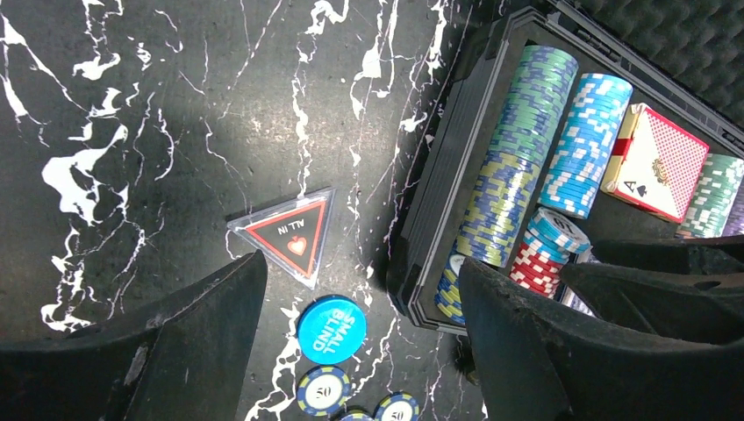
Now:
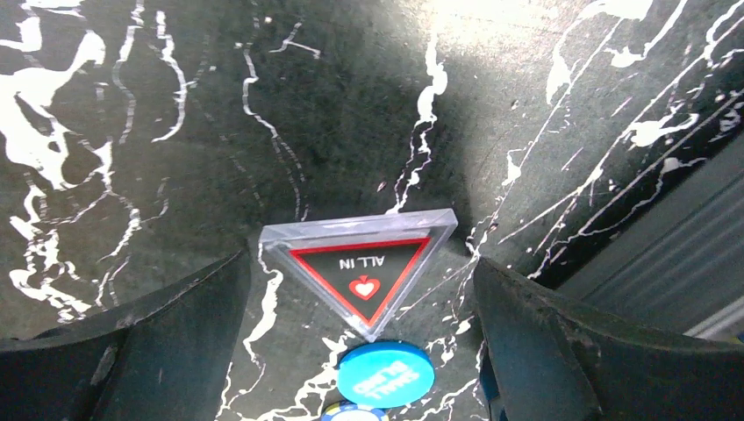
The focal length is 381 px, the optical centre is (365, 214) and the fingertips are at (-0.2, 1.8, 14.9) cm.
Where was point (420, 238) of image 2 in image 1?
[321, 201]
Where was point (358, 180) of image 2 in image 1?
[277, 179]
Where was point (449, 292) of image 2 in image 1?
[352, 247]
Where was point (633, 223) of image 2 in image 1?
[429, 174]
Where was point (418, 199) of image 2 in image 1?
[313, 184]
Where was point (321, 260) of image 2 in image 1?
[266, 230]
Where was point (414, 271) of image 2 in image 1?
[324, 227]
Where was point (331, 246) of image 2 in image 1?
[270, 219]
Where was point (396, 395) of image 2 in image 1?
[344, 344]
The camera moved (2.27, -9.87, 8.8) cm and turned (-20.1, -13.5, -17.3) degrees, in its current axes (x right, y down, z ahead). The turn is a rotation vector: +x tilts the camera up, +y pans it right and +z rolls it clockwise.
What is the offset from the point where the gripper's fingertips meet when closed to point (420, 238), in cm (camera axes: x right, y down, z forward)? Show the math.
Same point in image 1: (321, 201)
Lens distortion: small
Without the rotation = (321, 201) rotated by (20.1, 13.5, 17.3) degrees = (439, 61)
Parallax in y = 61 − 238 = -177 px
Pixels from centre = 61 − 214 = -153 px
Depth = (focal length × move down − pixels from centre × move ahead) ÷ parallax = (381 × (-9.87) − (-153) × 8.8) ÷ (-177) = (-3760.47 − (-1346.4)) ÷ (-177) = -2414.07 ÷ (-177) = 13.6 cm
Right of the camera = (x − centre x) × depth ÷ focal length = (420 − 365) × 13.6 ÷ 381 = 2.0 cm
Down from the camera = (y − centre y) × depth ÷ focal length = (238 − 214) × 13.6 ÷ 381 = 0.9 cm
Offset = (right, down, depth) − fingertips = (2.0, 0.9, 13.6) − (-0.2, 1.8, 14.9) = (2.2, -0.9, -1.3) cm
Would closing now pinch that exact spot? maybe
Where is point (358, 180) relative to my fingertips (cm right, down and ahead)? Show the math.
Same point in image 1: (277, 179)
Lens distortion: small
Without the rotation = (277, 179) rotated by (20.1, 13.5, 17.3) degrees = (400, 24)
Parallax in y = 24 − 180 = -156 px
Pixels from centre = 24 − 214 = -190 px
Depth = (focal length × move down − pixels from centre × move ahead) ÷ parallax = (381 × (-9.87) − (-190) × 8.8) ÷ (-156) = (-3760.47 − (-1672)) ÷ (-156) = -2088.47 ÷ (-156) = 13.4 cm
Right of the camera = (x − centre x) × depth ÷ focal length = (358 − 365) × 13.4 ÷ 381 = -0.2 cm
Down from the camera = (y − centre y) × depth ÷ focal length = (180 − 214) × 13.4 ÷ 381 = -1.2 cm
Offset = (right, down, depth) − fingertips = (-0.2, -1.2, 13.4) − (-0.2, 1.8, 14.9) = (0.0, -3.0, -1.5) cm
Would closing now pinch that exact spot? no
